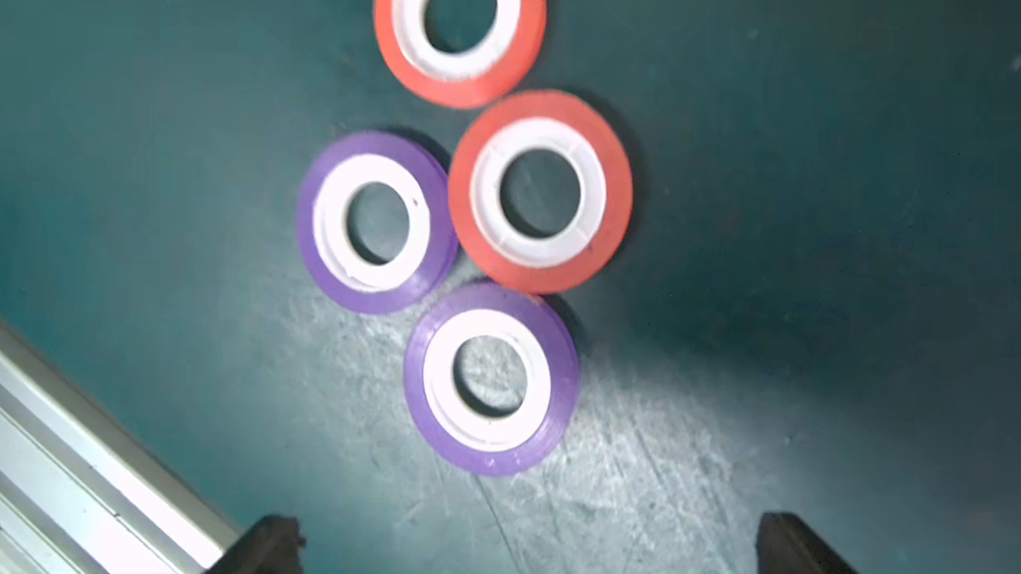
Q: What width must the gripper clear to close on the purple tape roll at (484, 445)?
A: Just about 2.1 inches.
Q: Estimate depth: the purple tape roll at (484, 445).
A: Looks like 6.6 inches.
